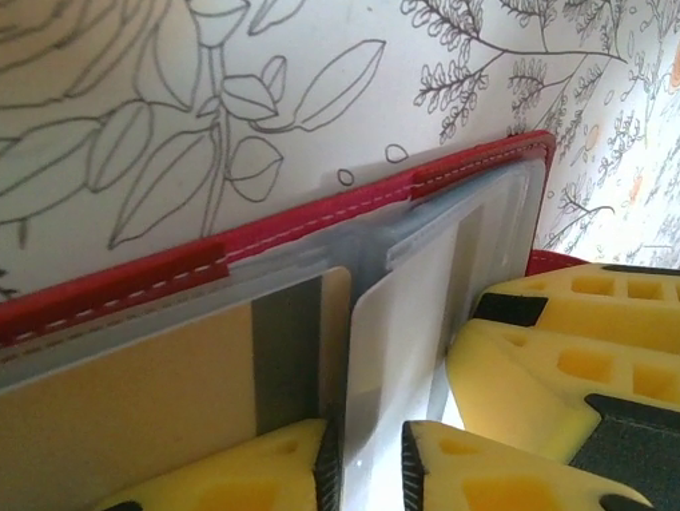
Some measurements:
the pale credit card seen at <397, 345> camera depth = 9.8cm.
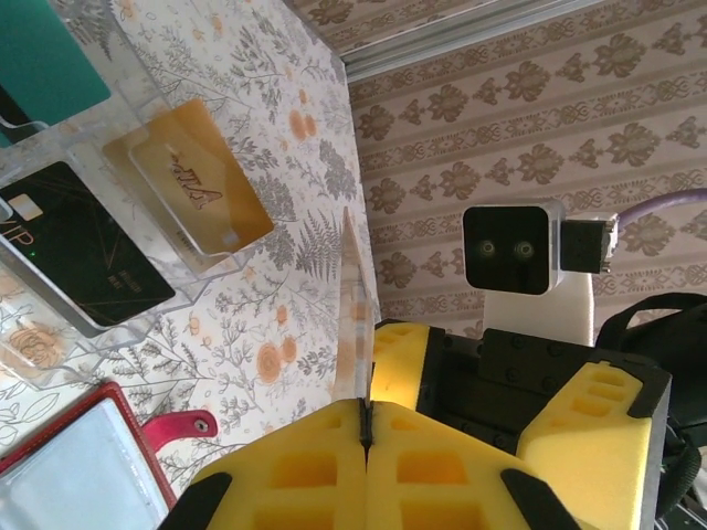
the black card seen at <77, 248> camera depth = 20.7cm.
